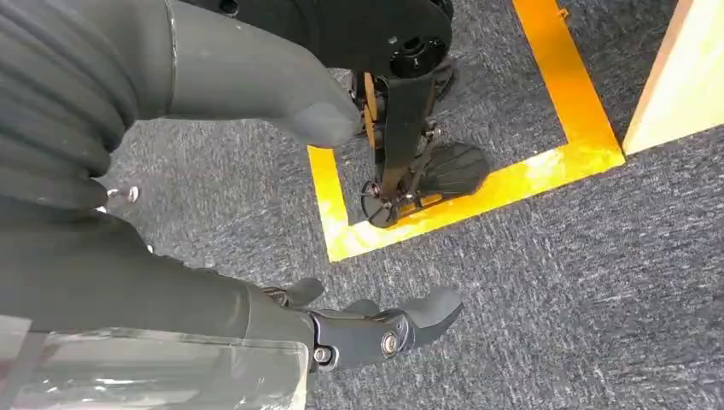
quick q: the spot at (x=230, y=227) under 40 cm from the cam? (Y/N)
N
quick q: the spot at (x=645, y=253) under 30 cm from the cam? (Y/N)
N
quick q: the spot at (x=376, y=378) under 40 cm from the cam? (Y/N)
N
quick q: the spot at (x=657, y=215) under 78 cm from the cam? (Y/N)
Y
